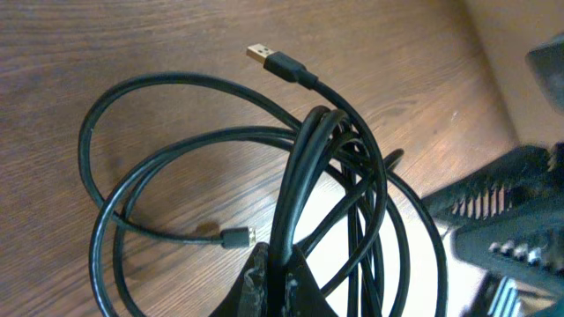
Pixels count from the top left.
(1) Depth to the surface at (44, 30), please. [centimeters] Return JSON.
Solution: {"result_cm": 19.8}
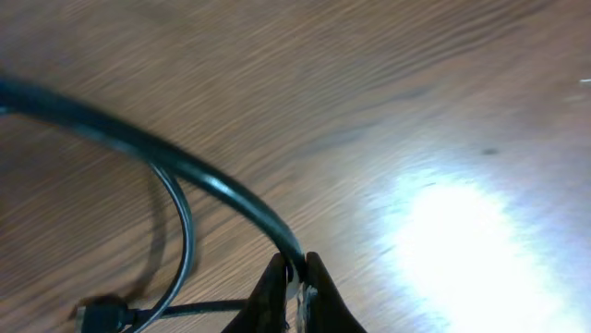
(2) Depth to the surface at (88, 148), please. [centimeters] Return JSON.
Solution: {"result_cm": 16.3}
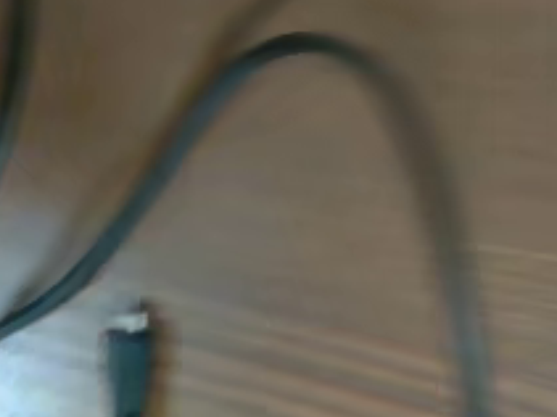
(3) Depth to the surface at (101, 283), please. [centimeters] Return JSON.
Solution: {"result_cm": 31.3}
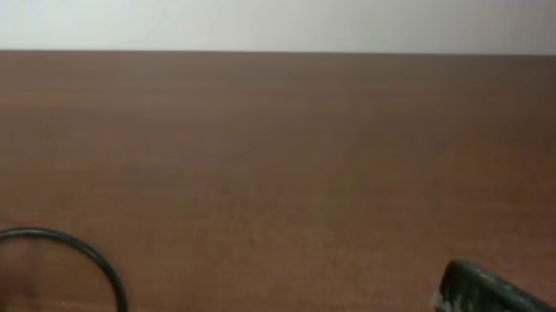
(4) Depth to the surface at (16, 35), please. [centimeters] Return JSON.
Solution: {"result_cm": 58.9}
